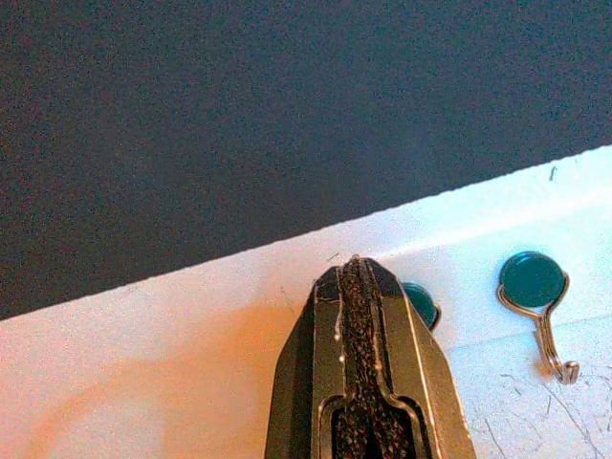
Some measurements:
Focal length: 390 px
**Question:** Find how much deeper the surface at (65, 129) is than the surface at (327, 382) in this image. I need it in centimetres. Format: JSON
**Answer:** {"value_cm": 7}

**Question:** am i right that the surface at (275, 385) is further from camera than the surface at (266, 72)
Format: JSON
**Answer:** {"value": false}

**Question:** Determine whether the surface at (391, 249) is positioned at a distance of less than 20 cm from the camera. Format: JSON
**Answer:** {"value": true}

**Question:** Depth reading at the surface at (592, 322) (centimetres)? Format: JSON
**Answer:** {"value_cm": 12}

**Question:** I want to know how far the surface at (594, 110) is from the camera. I need it in centimetres. Format: JSON
**Answer:** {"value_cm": 12}

**Question:** Compute the norm of the vector from the surface at (592, 322) to the surface at (594, 110). I need it in centimetres. Format: JSON
**Answer:** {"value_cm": 7}

